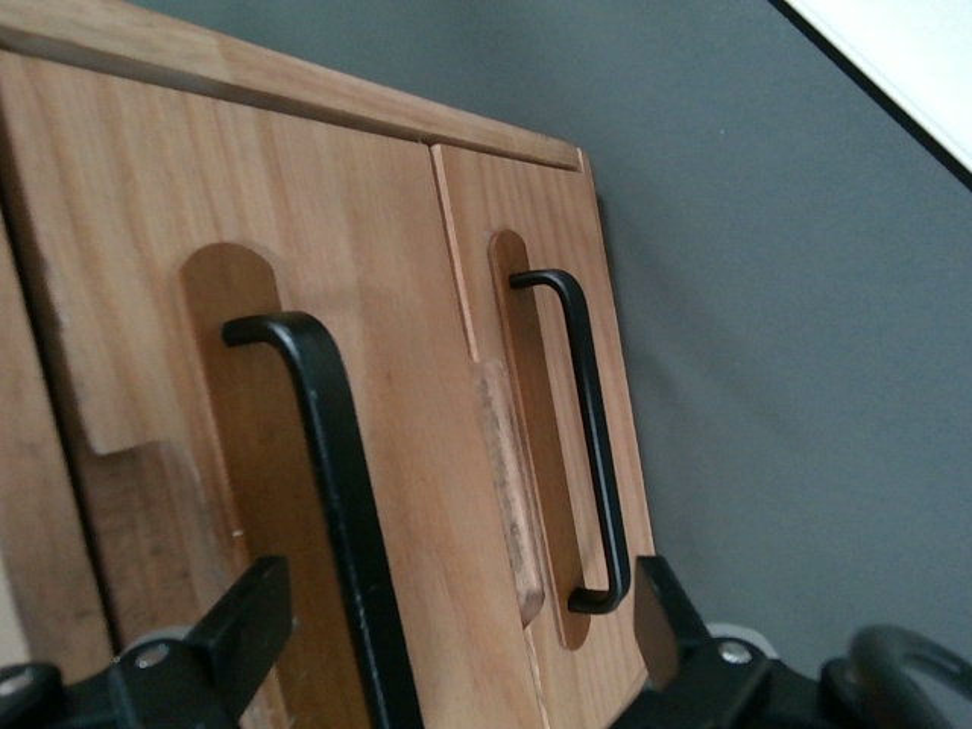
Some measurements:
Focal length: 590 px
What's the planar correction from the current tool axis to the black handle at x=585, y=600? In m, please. right by 0.054 meters / down by 0.078 meters
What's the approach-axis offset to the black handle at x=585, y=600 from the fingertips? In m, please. about 0.121 meters
